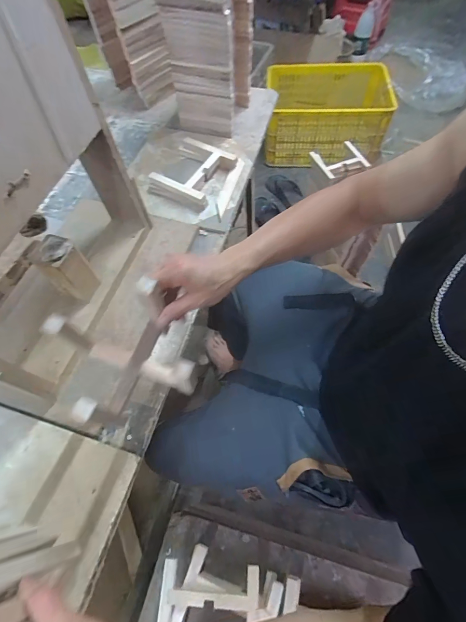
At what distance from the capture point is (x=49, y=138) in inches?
16.03

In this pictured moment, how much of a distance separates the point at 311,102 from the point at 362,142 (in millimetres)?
416

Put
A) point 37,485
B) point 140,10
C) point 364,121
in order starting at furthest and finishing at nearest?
1. point 364,121
2. point 140,10
3. point 37,485

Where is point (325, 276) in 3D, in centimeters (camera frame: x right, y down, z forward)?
(19.0, -7.1, 65.3)

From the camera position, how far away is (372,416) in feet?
1.286

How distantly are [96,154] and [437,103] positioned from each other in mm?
2058

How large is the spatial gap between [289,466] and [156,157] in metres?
0.773

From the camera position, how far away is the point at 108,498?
1.558 feet

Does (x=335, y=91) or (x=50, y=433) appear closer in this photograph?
(x=50, y=433)

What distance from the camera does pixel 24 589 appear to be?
0.315 meters

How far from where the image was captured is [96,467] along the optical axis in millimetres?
497

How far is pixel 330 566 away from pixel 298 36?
7.652ft

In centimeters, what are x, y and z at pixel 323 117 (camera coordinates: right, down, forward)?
(39.9, -85.4, 140.3)

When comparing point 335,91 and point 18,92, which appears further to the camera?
point 335,91

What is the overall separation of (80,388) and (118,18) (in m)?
0.839

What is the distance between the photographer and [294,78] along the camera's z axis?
1.603m

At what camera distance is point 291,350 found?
60.8 cm

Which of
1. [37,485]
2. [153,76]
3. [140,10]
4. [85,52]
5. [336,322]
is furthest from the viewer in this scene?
[85,52]

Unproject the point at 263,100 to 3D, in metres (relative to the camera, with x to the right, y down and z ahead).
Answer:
(0.088, -0.610, 0.925)

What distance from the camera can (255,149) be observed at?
830 millimetres

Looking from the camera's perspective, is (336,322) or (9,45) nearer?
(9,45)

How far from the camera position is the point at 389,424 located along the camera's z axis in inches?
14.75

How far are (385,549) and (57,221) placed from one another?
1229 millimetres
